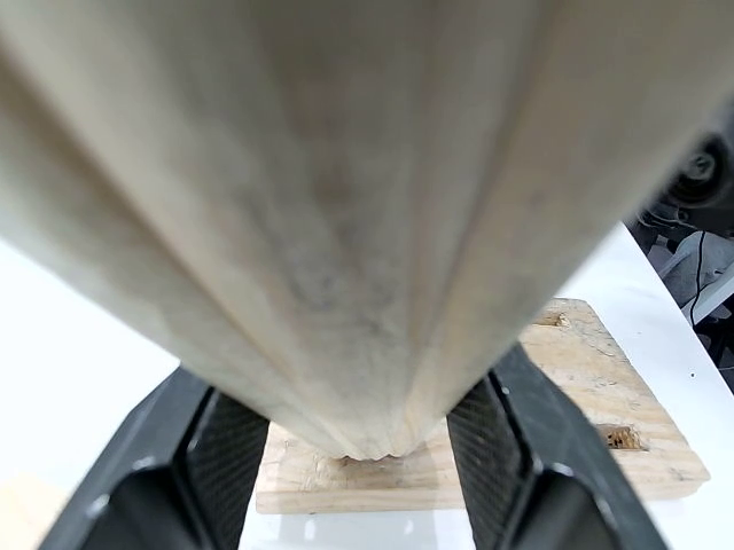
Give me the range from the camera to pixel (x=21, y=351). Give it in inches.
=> I'd estimate 7 inches.
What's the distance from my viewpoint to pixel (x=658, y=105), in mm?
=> 33 millimeters, roughly.
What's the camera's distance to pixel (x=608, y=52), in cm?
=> Its depth is about 3 centimeters.
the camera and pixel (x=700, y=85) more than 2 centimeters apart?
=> Yes.
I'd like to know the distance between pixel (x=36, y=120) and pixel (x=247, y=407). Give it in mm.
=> Roughly 54 millimeters.
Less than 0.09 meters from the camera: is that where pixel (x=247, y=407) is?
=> Yes.
